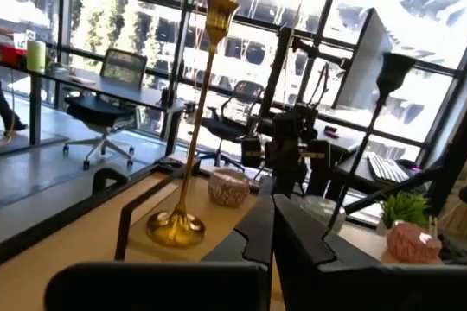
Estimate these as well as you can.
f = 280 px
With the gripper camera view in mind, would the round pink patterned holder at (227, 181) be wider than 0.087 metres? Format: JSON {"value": false}
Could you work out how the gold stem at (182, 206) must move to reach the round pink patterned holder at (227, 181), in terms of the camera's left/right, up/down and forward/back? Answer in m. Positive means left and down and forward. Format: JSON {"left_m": -0.046, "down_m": -0.021, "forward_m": 0.080}
